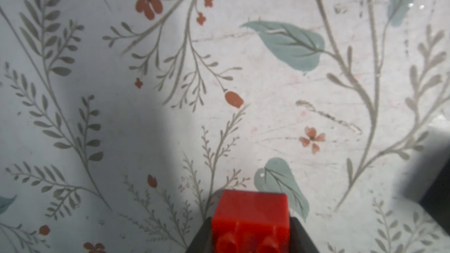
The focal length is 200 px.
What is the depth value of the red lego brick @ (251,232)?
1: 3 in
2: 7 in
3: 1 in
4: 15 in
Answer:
1: 3 in
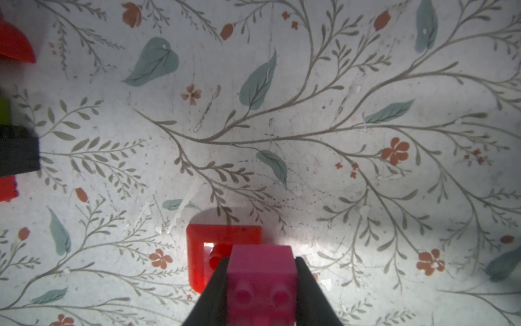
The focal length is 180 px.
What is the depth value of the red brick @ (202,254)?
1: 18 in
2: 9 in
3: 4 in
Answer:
3: 4 in
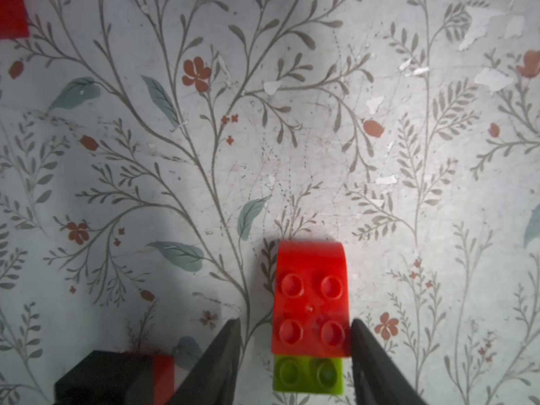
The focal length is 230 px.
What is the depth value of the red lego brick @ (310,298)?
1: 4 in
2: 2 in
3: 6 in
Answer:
1: 4 in
